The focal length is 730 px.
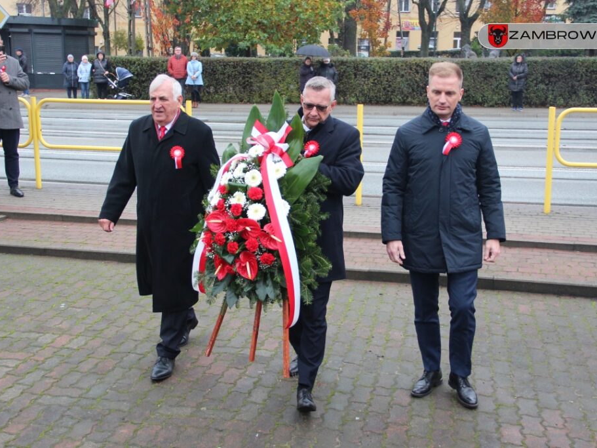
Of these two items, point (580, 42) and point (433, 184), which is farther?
point (580, 42)

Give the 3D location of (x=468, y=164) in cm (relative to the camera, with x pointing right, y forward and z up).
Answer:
(99, 426, 34)

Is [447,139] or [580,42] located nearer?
[447,139]

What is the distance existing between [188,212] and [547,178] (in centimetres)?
554

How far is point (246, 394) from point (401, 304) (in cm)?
210

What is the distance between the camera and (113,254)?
24.2 ft

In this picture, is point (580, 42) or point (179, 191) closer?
point (179, 191)

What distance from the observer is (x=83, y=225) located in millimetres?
8458

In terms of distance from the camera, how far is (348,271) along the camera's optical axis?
22.5 ft

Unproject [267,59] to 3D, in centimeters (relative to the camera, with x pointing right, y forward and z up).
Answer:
(-116, 2697, 605)

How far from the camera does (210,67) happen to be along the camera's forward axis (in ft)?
90.6

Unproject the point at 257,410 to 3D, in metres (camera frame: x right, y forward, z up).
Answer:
(-0.25, 4.35, -1.11)

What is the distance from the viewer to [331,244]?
4408 millimetres

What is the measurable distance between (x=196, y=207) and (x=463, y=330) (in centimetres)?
187

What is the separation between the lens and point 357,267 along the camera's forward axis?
6.89 meters

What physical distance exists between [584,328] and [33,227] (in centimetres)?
595

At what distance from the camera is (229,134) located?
1653 cm

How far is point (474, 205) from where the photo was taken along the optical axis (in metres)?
4.34

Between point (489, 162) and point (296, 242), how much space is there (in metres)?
1.23

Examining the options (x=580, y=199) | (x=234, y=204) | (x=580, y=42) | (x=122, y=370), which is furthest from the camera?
(x=580, y=199)

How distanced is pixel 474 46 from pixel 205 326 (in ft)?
168

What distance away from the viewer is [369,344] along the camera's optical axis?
5.39 meters

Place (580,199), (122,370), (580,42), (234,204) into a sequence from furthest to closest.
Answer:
(580,199) > (580,42) > (122,370) > (234,204)
